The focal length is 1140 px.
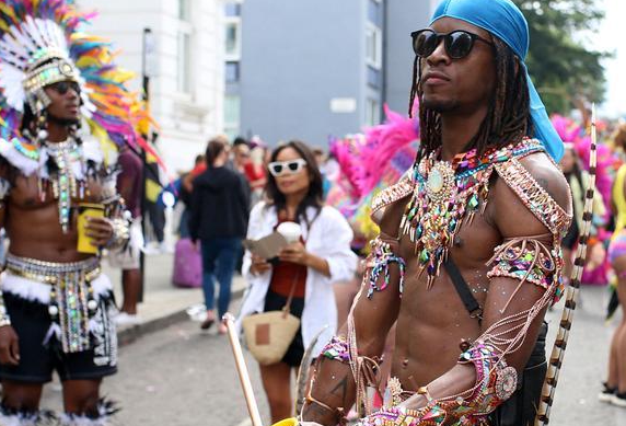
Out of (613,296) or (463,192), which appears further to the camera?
(613,296)

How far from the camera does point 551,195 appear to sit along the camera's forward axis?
2668mm

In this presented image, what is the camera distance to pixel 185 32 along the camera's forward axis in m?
24.3

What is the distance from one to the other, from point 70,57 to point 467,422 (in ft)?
11.7

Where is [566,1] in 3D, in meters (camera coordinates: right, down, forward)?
(10.72, -8.96, 47.87)

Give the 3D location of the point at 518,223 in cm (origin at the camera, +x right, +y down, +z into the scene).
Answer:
(48, 3, 264)

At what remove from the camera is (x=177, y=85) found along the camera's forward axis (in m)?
24.1

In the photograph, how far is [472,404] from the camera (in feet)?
8.25

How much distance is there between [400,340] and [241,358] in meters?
0.40

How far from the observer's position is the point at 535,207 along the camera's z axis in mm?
2626

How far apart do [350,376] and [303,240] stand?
3.21 m

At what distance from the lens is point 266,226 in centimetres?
620

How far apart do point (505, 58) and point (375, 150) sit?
5.36m

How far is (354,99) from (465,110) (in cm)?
3642

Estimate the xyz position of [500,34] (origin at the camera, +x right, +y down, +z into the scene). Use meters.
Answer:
(0.46, -0.44, 2.79)

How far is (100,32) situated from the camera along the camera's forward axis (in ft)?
73.9

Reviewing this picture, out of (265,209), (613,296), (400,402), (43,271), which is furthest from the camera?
(613,296)

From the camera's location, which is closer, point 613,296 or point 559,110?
point 613,296

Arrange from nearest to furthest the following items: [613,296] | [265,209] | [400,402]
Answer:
[400,402] → [265,209] → [613,296]

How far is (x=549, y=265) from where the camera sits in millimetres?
2648

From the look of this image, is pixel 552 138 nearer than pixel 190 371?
Yes

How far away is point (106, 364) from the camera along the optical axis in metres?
5.09

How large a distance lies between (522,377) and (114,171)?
321 centimetres
